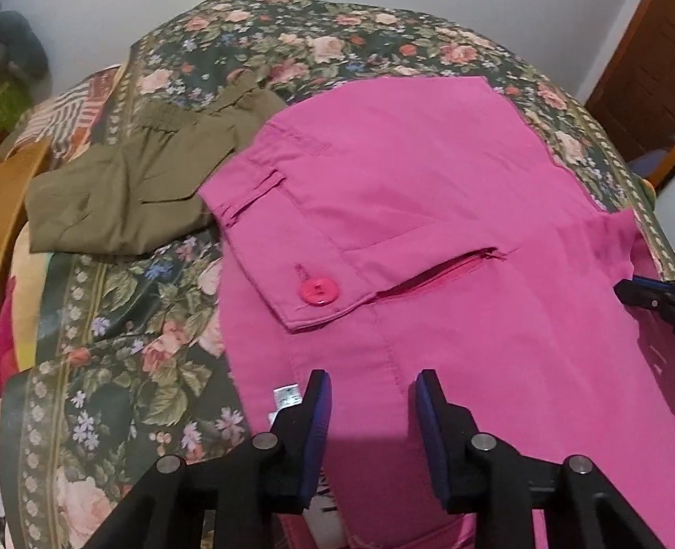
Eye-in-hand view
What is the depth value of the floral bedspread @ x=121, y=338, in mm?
212 millimetres

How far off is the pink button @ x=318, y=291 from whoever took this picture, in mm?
141 millimetres

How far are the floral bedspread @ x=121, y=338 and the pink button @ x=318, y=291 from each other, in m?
0.181 metres

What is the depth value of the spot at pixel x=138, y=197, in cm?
28.0 centimetres

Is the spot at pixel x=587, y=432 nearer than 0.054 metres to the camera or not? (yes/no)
No

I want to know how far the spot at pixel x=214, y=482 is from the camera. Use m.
0.062 metres

